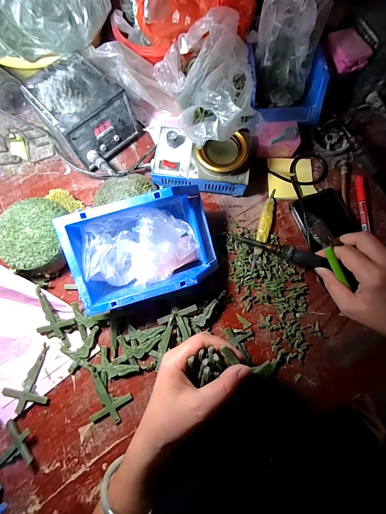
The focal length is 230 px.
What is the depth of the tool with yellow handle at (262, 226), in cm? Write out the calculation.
Edge pixels: (274, 189), (251, 272)
True size: about 13.9 cm
Size in the image = sqrt((274 - 251)^2 + (272 - 189)^2) = 86 px
Distance = focal length * true size / size in the image = 230 * 13.9 / 86 = 37.2 cm
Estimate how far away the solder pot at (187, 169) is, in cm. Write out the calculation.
Edge pixels: (151, 161), (249, 174)
True size: about 16.0 cm
Size in the image = sqrt((249 - 151)^2 + (174 - 161)^2) = 99 px
Distance = focal length * true size / size in the image = 230 * 16.0 / 99 = 37.2 cm
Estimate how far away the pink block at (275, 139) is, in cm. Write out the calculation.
Edge pixels: (255, 139), (300, 139)
True size: about 7.7 cm
Size in the image = 300 - 255 = 45 px
Distance = focal length * true size / size in the image = 230 * 7.7 / 45 = 39.4 cm
